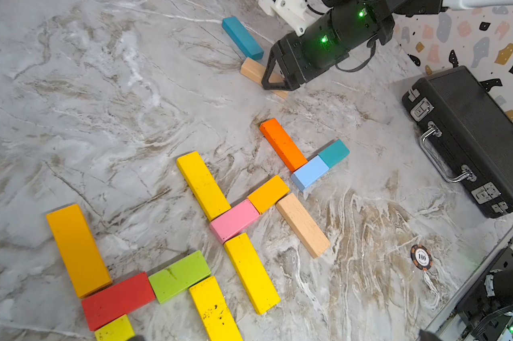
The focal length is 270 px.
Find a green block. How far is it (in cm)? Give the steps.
Pixel: (179, 275)
Edges: (172, 263), (186, 289)
Apparent span = sqrt((186 - 172)^2 + (289 - 263)^2) = 30 px
Real span: about 3.1 cm
Depth = focal length * real span / apparent span = 270 * 3.1 / 30 = 27.9 cm
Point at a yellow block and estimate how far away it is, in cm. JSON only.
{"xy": [114, 333], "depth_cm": 25.9}
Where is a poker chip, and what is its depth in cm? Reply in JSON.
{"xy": [421, 256], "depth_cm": 44.3}
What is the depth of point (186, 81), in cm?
42.7
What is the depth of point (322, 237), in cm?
38.0
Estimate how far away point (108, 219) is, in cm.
30.9
